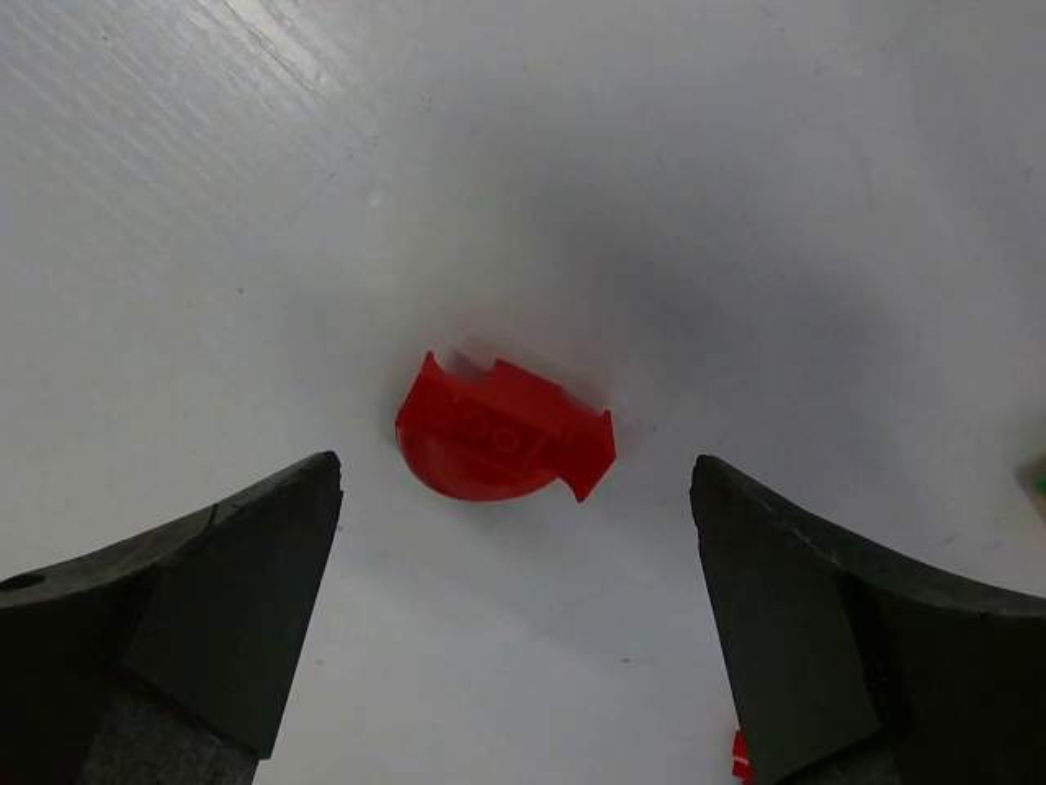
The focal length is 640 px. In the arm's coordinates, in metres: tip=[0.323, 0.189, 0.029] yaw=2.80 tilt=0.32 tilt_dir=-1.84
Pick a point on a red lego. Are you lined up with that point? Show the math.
Red lego: pixel (504, 434)
Going straight down, the gripper lands at: (513, 468)
Error right in the picture ~ -0.001 m
Error up in the picture ~ 0.010 m
Picture right, in the arm's axes = (cos(yaw), sin(yaw)) = (cos(2.80), sin(2.80)) = (-0.942, 0.335)
Picture up, in the arm's axes = (-sin(yaw), cos(yaw)) = (-0.335, -0.942)
Move = error right * picture right + error up * picture up = -0.001 * (-0.942, 0.335) + 0.010 * (-0.335, -0.942) = (-0.002, -0.010) m
Target = tip + move = (0.323, 0.189) + (-0.002, -0.010) = (0.321, 0.179) m
Length of the move = sqrt((-0.002)**2 + (-0.010)**2) = 0.010 m
Lined up (within 0.02 m)? 0.010 < 0.02, so yes
